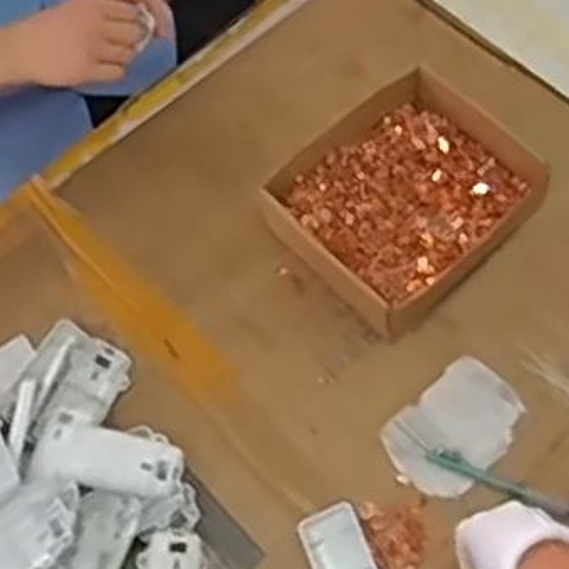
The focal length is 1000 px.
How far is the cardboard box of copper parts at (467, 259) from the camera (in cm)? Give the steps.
Opposite edges: (319, 276), (484, 111)
Actual size: about 21.9 cm
Size in the image = sqrt((484 - 319)^2 + (276 - 111)^2) = 233 px
Distance = focal length * actual size / size in the image = 1000 * 21.9 / 233 = 94.0 cm
